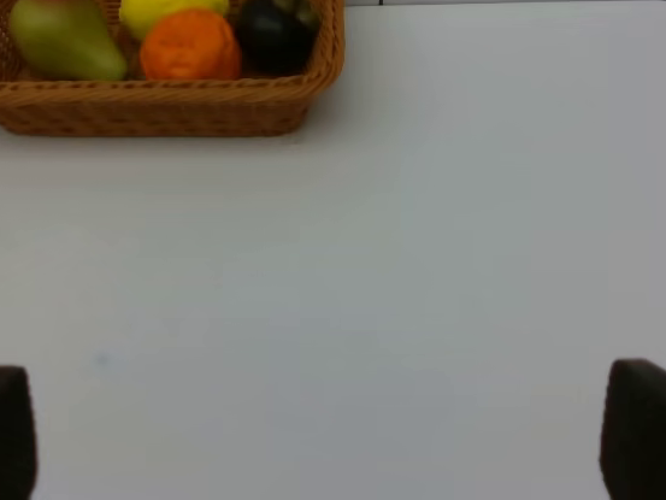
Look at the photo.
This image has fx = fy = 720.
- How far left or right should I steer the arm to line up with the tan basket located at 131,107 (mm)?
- About 122 millimetres to the left.
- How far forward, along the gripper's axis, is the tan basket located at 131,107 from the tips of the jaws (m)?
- Roughly 0.410 metres ahead of the tips.
